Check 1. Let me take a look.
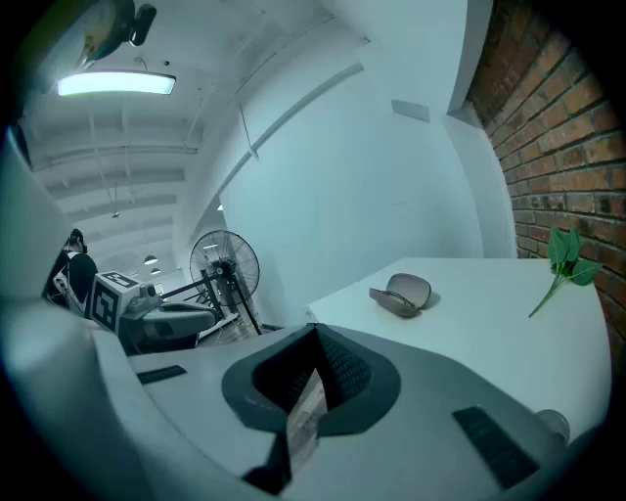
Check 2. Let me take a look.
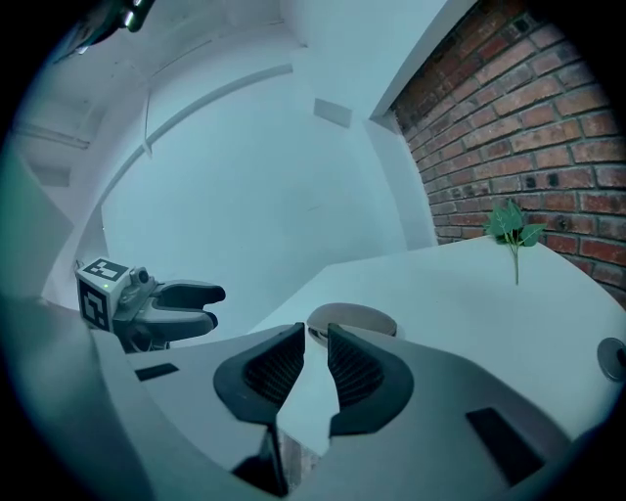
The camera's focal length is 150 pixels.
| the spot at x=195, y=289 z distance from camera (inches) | 7 |
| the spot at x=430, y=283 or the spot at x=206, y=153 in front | spot at x=430, y=283 |
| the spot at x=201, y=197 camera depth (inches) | 29 |
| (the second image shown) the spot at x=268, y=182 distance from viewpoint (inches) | 30 |
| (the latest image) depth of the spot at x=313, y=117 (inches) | 28 |
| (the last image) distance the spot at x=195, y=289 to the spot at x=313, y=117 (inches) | 40 |
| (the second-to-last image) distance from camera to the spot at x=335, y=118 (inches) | 33 |
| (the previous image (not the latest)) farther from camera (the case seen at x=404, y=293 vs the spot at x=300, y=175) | spot at x=300, y=175 |
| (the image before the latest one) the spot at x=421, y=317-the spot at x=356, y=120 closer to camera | spot at x=421, y=317 |
